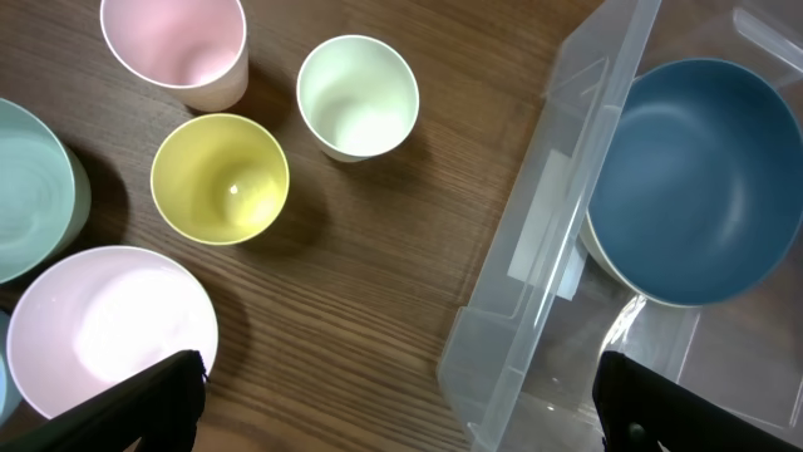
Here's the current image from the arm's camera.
**Question:** If y counts upward from the bottom of the image, does max(y of the yellow cup at (218, 173), y of the pink cup at (173, 38)) equal the y of the yellow cup at (218, 173)?
**Answer:** No.

**Question:** Rotate the picture 90 degrees anticlockwise: which edge, bottom or top, is the container at (745, 29) now closer to?
**Answer:** Top.

**Question:** Which way should the pink cup at (173, 38) be pushed to move it toward the nearest side edge of the photo, left or right?
**Answer:** Left.

